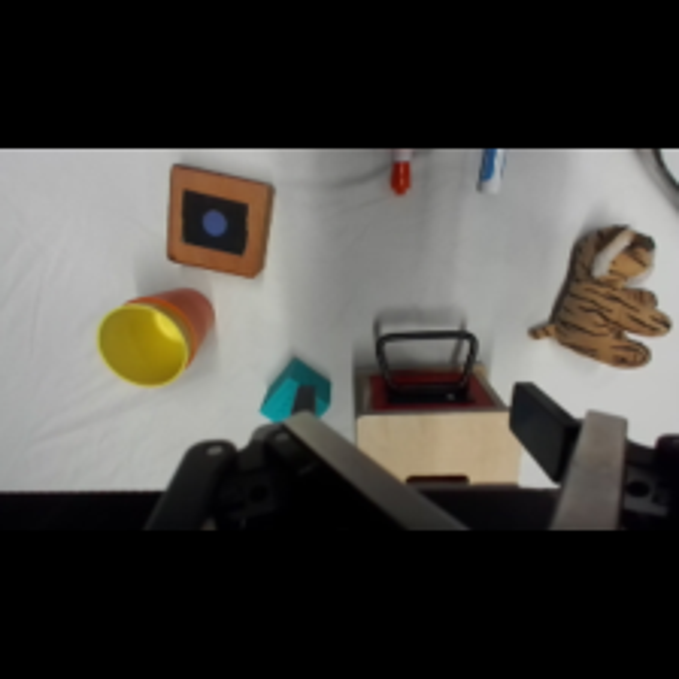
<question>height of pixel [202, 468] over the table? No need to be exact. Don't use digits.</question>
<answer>Three hundred twenty-six millimetres</answer>
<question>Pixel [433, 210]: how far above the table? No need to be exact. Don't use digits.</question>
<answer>Zero millimetres</answer>
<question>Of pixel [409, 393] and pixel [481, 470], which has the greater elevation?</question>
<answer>Pixel [481, 470]</answer>
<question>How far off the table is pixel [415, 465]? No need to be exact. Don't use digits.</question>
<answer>One hundred fifteen millimetres</answer>
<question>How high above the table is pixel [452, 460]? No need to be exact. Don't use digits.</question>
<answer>One hundred fifteen millimetres</answer>
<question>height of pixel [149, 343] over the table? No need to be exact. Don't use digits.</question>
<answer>Forty-four millimetres</answer>
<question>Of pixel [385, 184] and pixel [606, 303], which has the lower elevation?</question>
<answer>Pixel [385, 184]</answer>
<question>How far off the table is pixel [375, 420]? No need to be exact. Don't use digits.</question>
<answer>One hundred nine millimetres</answer>
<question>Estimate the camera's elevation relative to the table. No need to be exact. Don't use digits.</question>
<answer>Four hundred three millimetres</answer>
